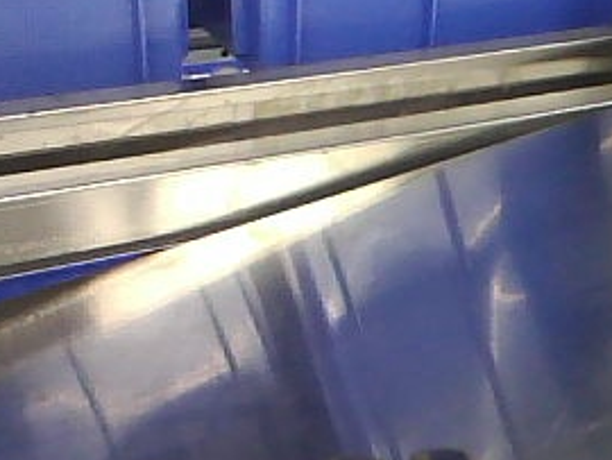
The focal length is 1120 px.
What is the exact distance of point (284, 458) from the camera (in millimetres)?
485

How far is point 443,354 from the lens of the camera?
0.534 metres

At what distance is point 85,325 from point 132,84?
0.580 ft

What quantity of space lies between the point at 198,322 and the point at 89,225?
102mm

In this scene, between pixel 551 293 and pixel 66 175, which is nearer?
pixel 551 293

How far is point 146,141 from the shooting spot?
0.674 m

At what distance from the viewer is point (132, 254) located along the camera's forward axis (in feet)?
2.187

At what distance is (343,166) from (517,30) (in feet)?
0.645

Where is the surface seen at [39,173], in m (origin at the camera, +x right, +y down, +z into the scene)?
(-0.147, -0.031, 0.640)

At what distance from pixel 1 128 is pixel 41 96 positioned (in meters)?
0.040

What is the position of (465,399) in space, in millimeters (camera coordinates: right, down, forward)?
(73, 77, 503)

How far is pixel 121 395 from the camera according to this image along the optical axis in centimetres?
53.8

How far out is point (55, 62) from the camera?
2.225 feet

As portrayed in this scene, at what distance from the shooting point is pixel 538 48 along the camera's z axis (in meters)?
0.757

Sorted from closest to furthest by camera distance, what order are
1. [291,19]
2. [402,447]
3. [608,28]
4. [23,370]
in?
1. [402,447]
2. [23,370]
3. [291,19]
4. [608,28]

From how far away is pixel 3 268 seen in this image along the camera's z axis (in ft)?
2.078

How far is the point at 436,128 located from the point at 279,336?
0.708 ft

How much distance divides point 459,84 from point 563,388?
0.972 ft

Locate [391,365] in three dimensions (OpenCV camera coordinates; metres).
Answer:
(0.041, 0.065, 0.532)

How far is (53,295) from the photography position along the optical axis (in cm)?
62.3

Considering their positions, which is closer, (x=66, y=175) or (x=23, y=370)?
(x=23, y=370)

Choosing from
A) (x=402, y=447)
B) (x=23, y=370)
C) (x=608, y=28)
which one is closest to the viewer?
(x=402, y=447)

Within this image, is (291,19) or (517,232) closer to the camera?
(517,232)
